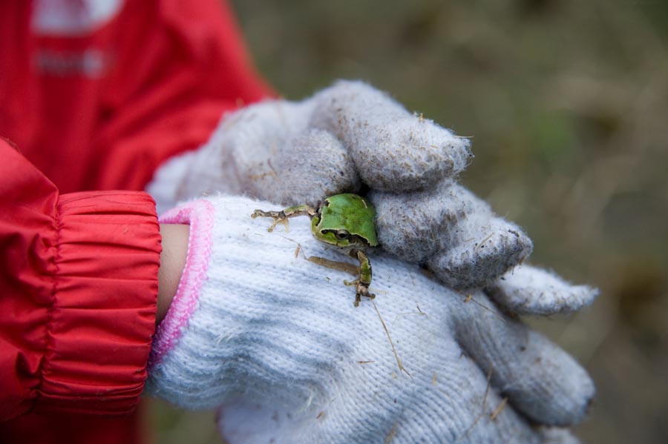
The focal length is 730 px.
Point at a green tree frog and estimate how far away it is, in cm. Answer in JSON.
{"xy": [340, 230], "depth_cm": 23.4}
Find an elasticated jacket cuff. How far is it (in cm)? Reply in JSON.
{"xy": [101, 302], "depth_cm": 21.9}
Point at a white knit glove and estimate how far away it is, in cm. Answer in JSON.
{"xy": [352, 164], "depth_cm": 25.0}
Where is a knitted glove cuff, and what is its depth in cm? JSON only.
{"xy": [188, 276], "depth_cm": 23.4}
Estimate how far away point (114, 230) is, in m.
0.225
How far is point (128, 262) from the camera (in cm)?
22.2
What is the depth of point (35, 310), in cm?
21.5
